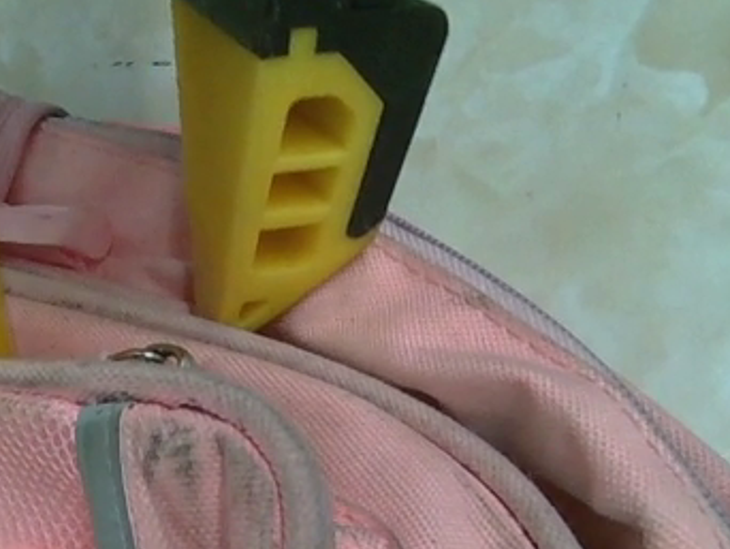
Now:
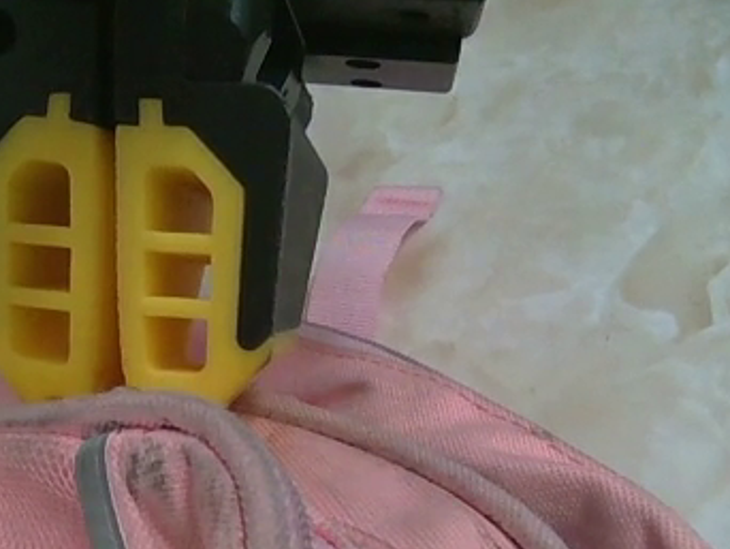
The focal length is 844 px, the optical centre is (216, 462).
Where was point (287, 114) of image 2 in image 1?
moved
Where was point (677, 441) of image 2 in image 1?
[704, 245]
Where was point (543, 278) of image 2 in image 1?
[538, 42]
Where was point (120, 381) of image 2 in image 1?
moved
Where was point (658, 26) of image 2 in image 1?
out of view
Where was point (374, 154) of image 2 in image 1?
out of view
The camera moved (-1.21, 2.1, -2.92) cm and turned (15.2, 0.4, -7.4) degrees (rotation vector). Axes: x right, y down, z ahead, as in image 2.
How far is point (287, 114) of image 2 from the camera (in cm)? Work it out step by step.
In image 1: it moved, so can't triangulate
Depth ≈ 11.6 cm
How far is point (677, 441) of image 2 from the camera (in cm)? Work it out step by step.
In image 1: (704, 245)
Lens distortion: small
Without the rotation = (704, 245) rotated by (-15.2, -0.4, 7.4) degrees = (695, 535)
Parallax in y = 535 - 441 = 94 px
Pixels from centre = 535 - 462 = 73 px
Depth = (focal length × move down - pixels from centre × move ahead) / parallax = (844 × 2.1 - 73 × (-2.92)) / 94 = (1772.4 - (-213.16)) / 94 = 1985.56 / 94 = 21.1 cm
